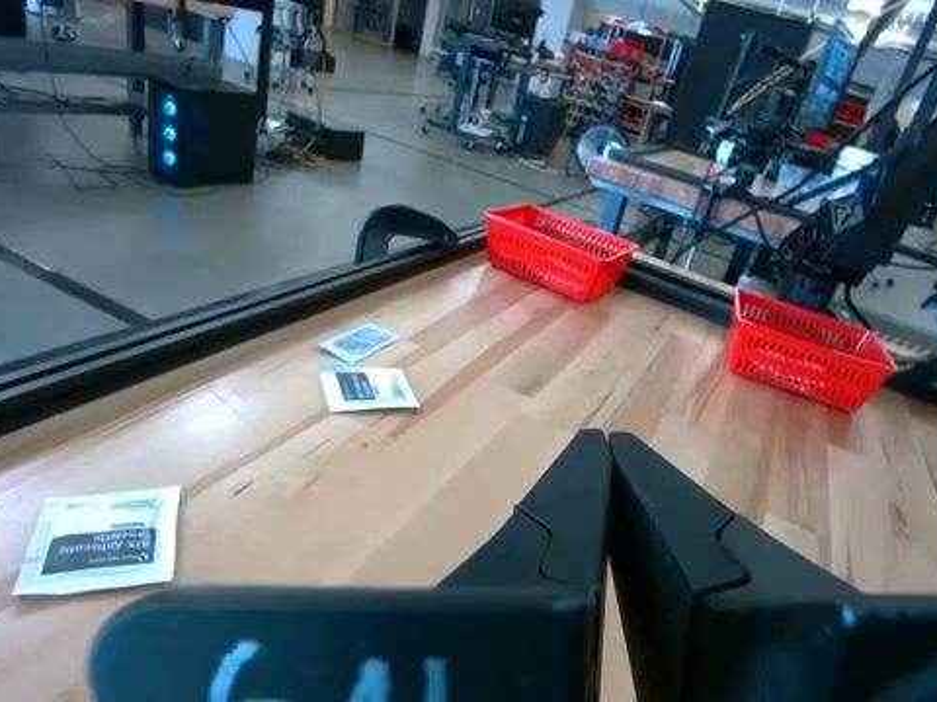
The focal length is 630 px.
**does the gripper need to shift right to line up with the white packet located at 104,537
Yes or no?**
no

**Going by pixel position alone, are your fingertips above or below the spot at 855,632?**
Above.

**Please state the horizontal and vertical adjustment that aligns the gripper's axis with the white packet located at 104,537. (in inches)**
7.9 in left, 4.1 in down.

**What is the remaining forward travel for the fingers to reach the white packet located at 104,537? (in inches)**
4.8 in forward.

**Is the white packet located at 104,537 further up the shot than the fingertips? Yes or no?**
No.

